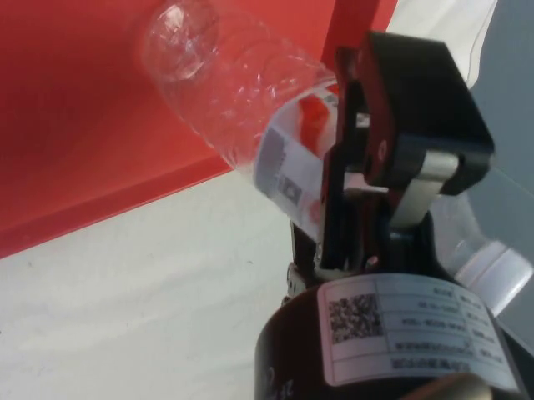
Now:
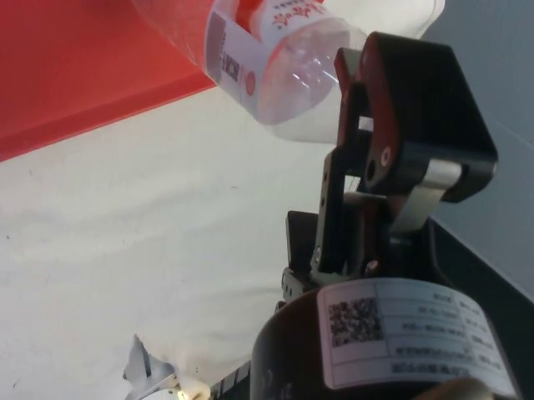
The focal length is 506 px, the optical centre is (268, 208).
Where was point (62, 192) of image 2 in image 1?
[63, 283]
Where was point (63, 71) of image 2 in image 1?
[72, 164]
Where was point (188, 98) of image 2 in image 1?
[204, 181]
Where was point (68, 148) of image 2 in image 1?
[72, 239]
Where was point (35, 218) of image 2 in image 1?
[31, 311]
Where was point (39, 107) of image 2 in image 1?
[43, 201]
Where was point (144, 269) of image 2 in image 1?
[146, 351]
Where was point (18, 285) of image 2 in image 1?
[9, 378]
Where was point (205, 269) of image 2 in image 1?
[211, 345]
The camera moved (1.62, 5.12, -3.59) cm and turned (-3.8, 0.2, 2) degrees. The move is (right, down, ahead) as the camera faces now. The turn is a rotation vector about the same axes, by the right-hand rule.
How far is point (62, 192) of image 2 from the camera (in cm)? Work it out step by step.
Match in image 1: (63, 283)
Lens distortion: small
Without the rotation = (63, 283) rotated by (3.8, -0.2, -2) degrees = (65, 256)
Parallax in y = 256 - 192 = 64 px
Pixels from centre = 256 - 208 = 48 px
Depth = (focal length · move down - pixels from centre · move ahead) / parallax = (506 · 5.12 - 48 · (-3.59)) / 64 = (2590.72 - (-172.32)) / 64 = 2763.04 / 64 = 43.2 cm
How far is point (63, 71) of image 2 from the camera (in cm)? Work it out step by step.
Match in image 1: (72, 164)
Lens distortion: small
Without the rotation = (72, 164) rotated by (3.8, -0.2, -2) degrees = (66, 137)
Parallax in y = 137 - 71 = 66 px
Pixels from centre = 137 - 208 = -71 px
Depth = (focal length · move down - pixels from centre · move ahead) / parallax = (506 · 5.12 - (-71) · (-3.59)) / 66 = (2590.72 - 254.89) / 66 = 2335.83 / 66 = 35.4 cm
